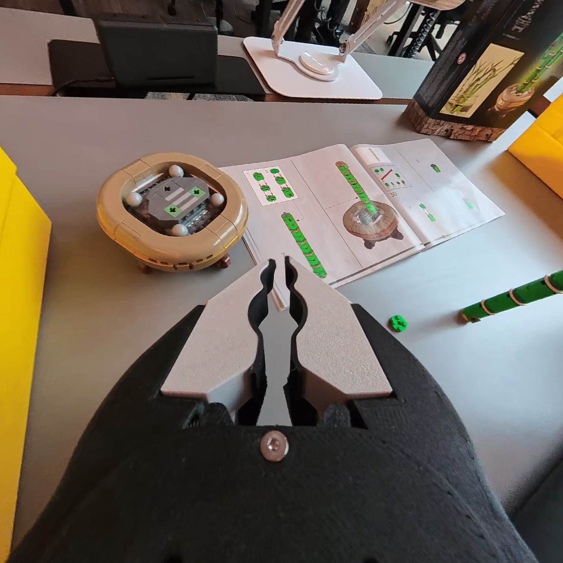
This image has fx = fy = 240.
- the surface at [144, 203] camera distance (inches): 6.8
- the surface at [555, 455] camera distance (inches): 8.2
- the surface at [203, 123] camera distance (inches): 11.4
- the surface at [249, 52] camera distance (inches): 15.1
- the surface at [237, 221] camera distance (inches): 6.9
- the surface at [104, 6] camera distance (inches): 64.0
